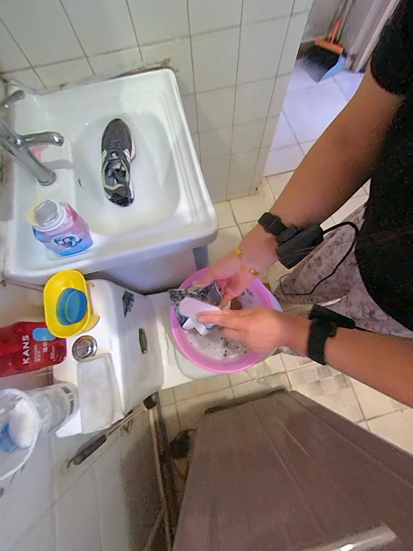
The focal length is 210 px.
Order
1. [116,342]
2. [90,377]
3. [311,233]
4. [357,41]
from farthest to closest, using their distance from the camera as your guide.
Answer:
[357,41], [116,342], [90,377], [311,233]

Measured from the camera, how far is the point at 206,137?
93.2 cm

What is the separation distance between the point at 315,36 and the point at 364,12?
0.31 m

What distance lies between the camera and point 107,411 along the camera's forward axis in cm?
44.7

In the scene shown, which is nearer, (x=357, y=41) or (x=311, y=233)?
(x=311, y=233)

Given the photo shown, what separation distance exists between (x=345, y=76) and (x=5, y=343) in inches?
106.12

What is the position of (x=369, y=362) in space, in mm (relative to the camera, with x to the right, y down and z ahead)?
(212, 113, 275)

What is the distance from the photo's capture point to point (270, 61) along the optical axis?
72.8 centimetres

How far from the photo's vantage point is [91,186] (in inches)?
27.13

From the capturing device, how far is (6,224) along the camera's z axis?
497 millimetres

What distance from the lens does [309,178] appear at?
1.027 ft

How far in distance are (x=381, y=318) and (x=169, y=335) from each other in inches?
25.06

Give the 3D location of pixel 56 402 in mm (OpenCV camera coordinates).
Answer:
(-279, 237, 391)

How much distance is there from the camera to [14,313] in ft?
1.55

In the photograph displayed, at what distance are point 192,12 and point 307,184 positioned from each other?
66.3 centimetres

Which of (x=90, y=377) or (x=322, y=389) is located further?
(x=322, y=389)

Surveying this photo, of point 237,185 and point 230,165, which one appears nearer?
point 230,165

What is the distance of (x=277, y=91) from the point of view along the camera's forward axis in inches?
33.30

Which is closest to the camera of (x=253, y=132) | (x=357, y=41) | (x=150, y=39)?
(x=150, y=39)

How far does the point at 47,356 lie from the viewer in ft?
1.42

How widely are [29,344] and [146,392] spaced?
37.2 centimetres

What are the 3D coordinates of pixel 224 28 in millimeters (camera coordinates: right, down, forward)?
(54, -745, 635)

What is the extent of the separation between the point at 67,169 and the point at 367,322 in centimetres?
90.9
